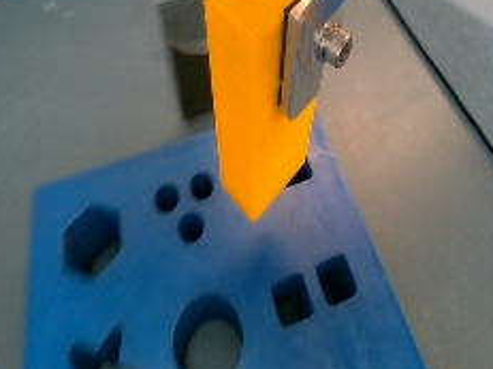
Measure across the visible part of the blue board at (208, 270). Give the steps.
Physical span: about 23.7 cm
Opposite edges: (30, 270), (383, 270)
Span in the image = 383 - 30 = 353 px
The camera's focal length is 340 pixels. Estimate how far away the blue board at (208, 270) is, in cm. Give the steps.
Distance = focal length * physical span / span in the image = 340 * 23.7 / 353 = 22.8 cm
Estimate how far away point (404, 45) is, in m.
0.41
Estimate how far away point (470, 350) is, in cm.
25.3
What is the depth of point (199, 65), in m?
0.31
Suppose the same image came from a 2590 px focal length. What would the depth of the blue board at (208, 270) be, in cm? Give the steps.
Distance = focal length * physical span / span in the image = 2590 * 23.7 / 353 = 173.9 cm
